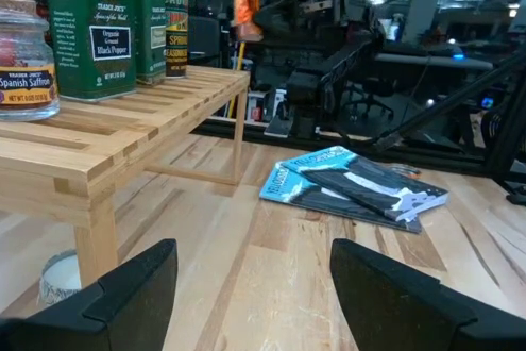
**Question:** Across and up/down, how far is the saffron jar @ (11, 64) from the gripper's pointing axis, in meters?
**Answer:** 0.115 meters to the left, then 0.059 meters up

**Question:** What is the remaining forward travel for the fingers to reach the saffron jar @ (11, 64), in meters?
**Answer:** 0.090 meters

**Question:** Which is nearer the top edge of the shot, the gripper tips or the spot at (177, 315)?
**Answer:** the gripper tips

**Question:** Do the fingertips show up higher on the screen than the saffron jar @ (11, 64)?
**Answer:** no

